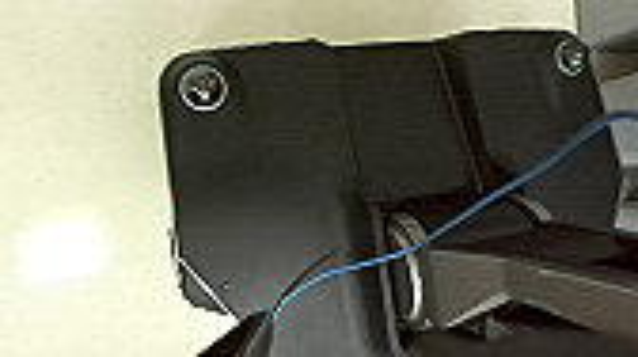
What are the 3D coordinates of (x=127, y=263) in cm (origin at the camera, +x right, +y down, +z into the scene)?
(-35.8, 16.0, 64.3)

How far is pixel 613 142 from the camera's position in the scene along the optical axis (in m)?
0.533

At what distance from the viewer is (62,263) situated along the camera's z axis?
623 millimetres

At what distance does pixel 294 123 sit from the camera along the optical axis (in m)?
0.428

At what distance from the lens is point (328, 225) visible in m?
0.409

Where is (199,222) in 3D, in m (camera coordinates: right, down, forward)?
(-0.138, 0.050, 0.398)

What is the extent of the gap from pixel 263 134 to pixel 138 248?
0.400 meters

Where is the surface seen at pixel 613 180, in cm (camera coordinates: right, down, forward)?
(44.8, 0.3, 52.3)

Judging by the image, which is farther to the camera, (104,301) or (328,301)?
(104,301)

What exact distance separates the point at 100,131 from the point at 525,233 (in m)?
0.697

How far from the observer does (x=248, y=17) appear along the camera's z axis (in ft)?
2.319

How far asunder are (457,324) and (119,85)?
0.683 m

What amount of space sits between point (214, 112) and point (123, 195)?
0.355 meters

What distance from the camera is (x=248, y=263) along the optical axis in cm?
39.5

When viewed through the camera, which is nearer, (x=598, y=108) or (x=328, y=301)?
(x=328, y=301)

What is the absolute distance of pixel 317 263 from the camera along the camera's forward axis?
39.9 cm

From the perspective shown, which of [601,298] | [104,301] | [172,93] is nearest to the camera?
[601,298]

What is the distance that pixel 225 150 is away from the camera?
411 mm

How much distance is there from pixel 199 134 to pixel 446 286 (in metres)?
0.312

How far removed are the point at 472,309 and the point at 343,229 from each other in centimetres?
16.1

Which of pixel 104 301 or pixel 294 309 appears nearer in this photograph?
pixel 294 309

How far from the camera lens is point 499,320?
0.285m

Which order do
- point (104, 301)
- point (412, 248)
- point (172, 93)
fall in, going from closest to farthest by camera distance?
point (412, 248) → point (172, 93) → point (104, 301)
